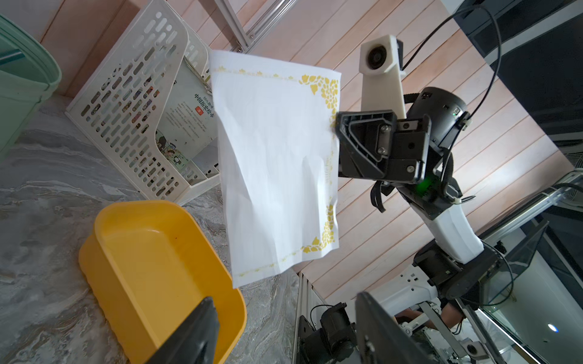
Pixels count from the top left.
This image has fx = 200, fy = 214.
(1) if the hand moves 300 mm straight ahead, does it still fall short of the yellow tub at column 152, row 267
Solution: No
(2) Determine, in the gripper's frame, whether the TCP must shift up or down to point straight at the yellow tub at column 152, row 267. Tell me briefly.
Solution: Go down.
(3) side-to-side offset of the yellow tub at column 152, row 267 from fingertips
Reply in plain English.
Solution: Roughly 207 mm left for the yellow tub at column 152, row 267.
